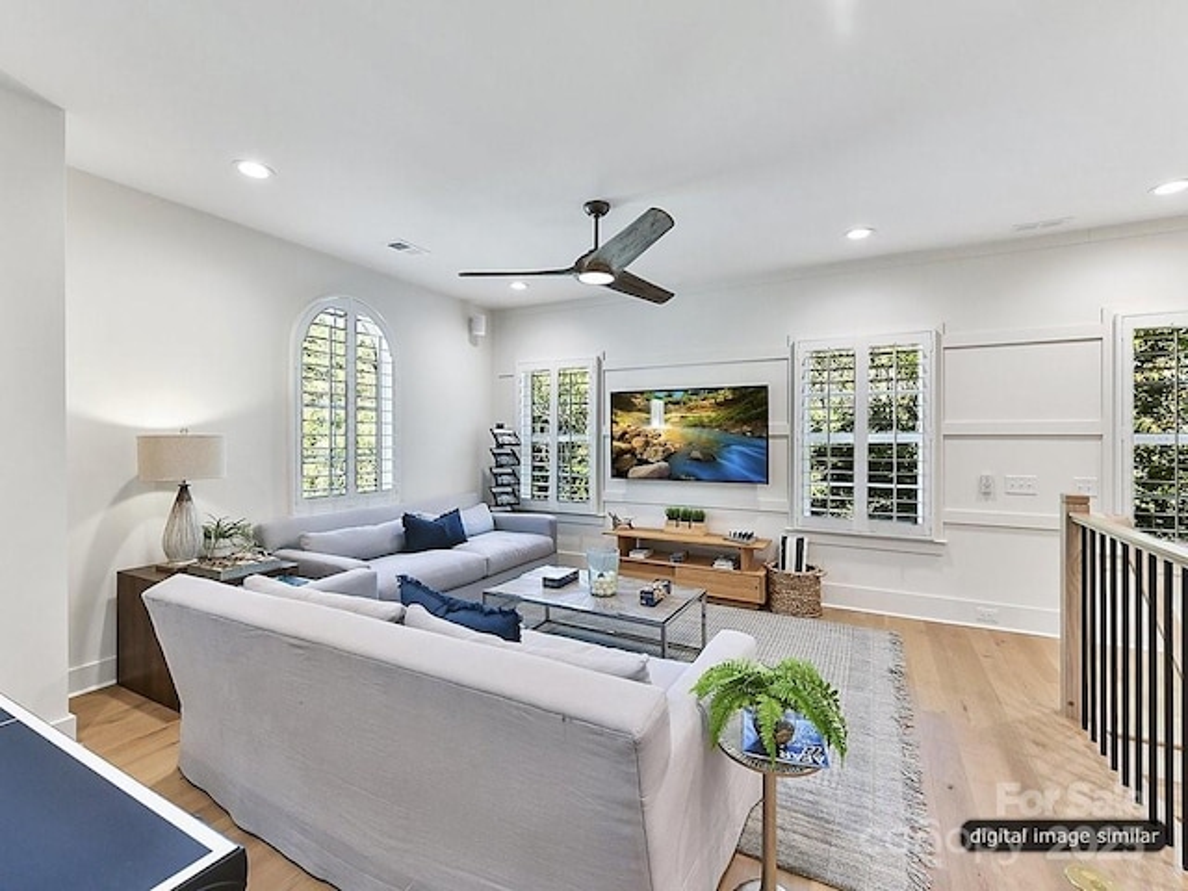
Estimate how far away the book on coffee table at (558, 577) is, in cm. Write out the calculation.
Edge pixels: (541, 579), (578, 578)
True span ~ 24.1 cm
Span in the image = sqrt((578 - 541)**2 + (579 - 578)**2) = 37 px
Focal length ~ 560 px
Depth = focal length * true span / span in the image = 560 * 24.1 / 37 = 364.8 cm
